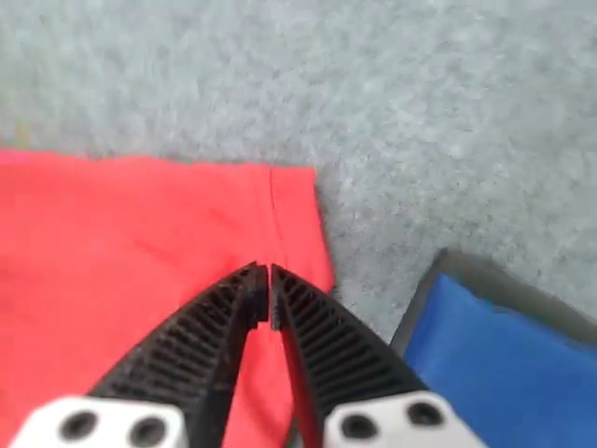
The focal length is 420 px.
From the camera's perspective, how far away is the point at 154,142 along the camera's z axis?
0.647 feet

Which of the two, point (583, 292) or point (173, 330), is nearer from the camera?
point (173, 330)

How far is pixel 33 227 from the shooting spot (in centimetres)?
19.1

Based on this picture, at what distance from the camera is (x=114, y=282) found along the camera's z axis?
0.19m

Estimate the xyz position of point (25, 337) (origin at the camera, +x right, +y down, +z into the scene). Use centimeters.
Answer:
(-12.1, 5.4, 19.2)

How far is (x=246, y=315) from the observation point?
0.388 ft

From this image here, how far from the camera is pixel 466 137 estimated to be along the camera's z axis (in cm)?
21.3

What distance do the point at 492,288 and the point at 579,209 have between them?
88 millimetres

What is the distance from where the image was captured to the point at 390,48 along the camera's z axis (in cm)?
20.8

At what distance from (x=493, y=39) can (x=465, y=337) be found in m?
0.15

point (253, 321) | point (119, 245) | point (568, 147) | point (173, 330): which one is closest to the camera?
point (173, 330)

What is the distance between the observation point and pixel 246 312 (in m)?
0.12

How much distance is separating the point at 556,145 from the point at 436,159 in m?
0.07

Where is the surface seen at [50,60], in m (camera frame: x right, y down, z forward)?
(-0.109, -0.071, 0.191)

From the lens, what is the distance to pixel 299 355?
0.10 meters

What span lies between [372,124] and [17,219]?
0.557 ft

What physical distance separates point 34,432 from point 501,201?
21.3cm

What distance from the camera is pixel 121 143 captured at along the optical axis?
7.71 inches

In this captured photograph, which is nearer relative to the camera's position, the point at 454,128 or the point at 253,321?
the point at 253,321

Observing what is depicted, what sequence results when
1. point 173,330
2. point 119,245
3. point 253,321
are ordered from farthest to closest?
point 119,245
point 253,321
point 173,330

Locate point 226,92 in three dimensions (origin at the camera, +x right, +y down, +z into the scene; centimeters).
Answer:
(-3.2, -5.9, 20.0)

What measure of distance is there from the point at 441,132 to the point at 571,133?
7.0 centimetres

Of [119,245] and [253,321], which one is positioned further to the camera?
[119,245]
